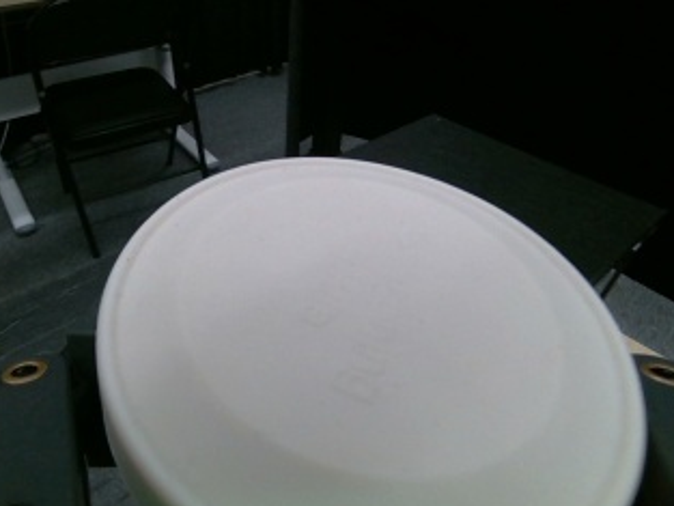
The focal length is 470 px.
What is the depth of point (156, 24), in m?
1.310
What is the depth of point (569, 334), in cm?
7.2
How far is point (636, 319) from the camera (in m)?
1.254
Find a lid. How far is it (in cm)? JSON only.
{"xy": [367, 360], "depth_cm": 6.8}
